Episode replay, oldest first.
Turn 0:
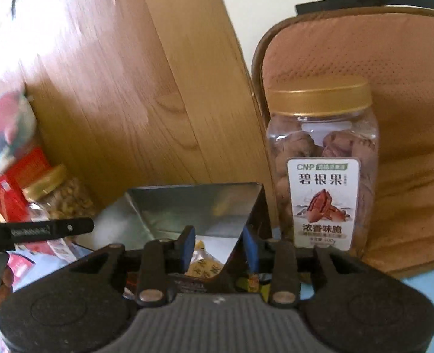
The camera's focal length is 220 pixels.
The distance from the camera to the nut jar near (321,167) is sixteen centimetres.
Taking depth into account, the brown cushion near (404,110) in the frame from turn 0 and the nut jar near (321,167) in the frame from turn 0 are sixteen centimetres apart.
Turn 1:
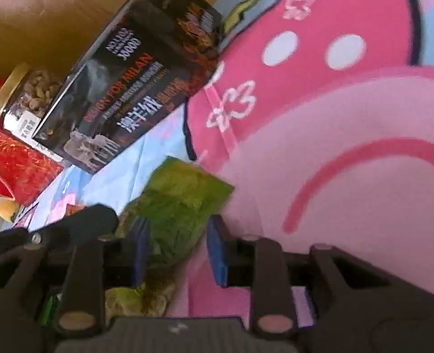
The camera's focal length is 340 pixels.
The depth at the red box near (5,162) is forty-seven centimetres.
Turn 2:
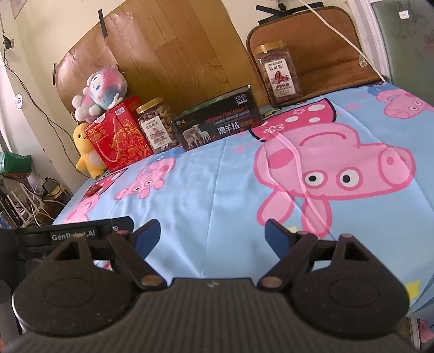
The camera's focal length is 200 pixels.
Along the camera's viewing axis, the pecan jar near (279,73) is forty-three centimetres out.
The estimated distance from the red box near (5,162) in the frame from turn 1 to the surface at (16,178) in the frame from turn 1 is four centimetres.
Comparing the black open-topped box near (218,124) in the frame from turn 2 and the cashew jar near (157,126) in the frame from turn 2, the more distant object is the cashew jar.
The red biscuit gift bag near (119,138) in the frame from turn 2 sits fifty-seven centimetres from the camera.
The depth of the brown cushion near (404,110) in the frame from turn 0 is nineteen centimetres.
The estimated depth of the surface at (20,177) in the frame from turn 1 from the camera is fifty centimetres.
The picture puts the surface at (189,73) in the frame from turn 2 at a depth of fifty-seven centimetres.
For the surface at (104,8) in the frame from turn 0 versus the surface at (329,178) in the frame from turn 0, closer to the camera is the surface at (329,178) in the frame from turn 0.
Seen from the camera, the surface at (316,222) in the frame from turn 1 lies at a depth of twelve centimetres.
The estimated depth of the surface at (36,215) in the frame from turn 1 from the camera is forty-eight centimetres.
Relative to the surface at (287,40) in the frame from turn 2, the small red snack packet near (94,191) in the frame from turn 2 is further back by nine centimetres.
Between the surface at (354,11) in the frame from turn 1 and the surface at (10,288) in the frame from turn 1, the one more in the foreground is the surface at (10,288) in the frame from turn 1.
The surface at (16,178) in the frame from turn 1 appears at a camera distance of fifty centimetres.
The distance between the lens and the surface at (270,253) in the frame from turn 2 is seventeen centimetres.
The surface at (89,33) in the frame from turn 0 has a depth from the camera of twenty-five centimetres.
